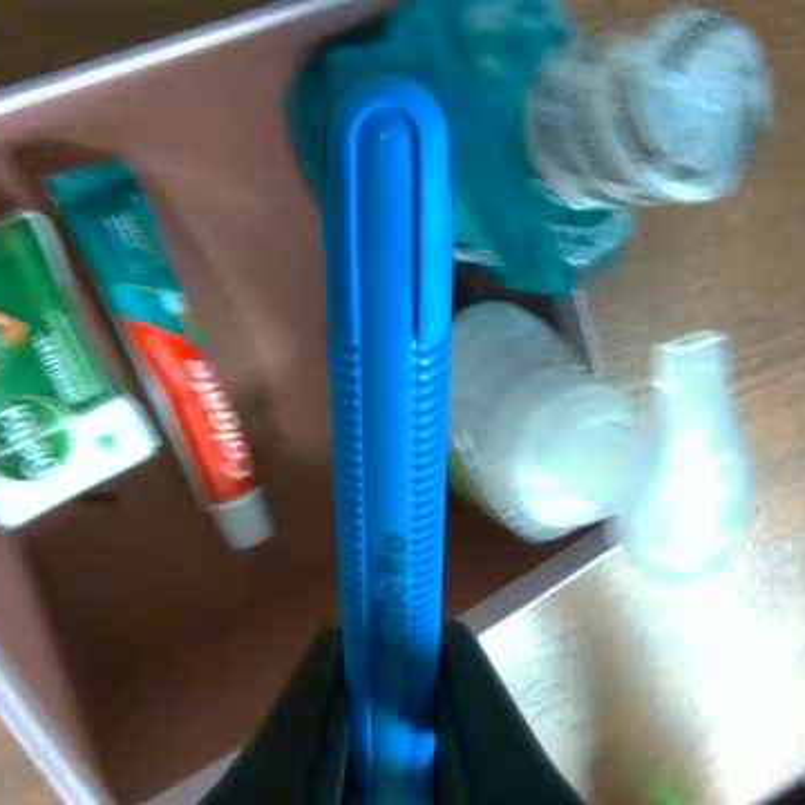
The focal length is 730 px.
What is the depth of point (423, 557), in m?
0.07
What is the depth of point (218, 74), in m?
0.25
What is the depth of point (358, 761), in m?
0.08
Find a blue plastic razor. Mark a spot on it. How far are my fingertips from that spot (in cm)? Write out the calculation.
Where the fingertips would meet: pixel (391, 661), depth ≈ 9.5 cm
Blue plastic razor: pixel (390, 182), depth ≈ 5.6 cm
Ahead = object depth − fingertip depth = 5.6 − 9.5 = -3.9 cm
Right of the fingertips ≈ 0.0 cm
Down from the fingertips ≈ -5.1 cm
Straight-line distance = √(ahead² + right² + down²) = √((-3.9)² + 0.0² + (-5.1)²) = 6.4 cm
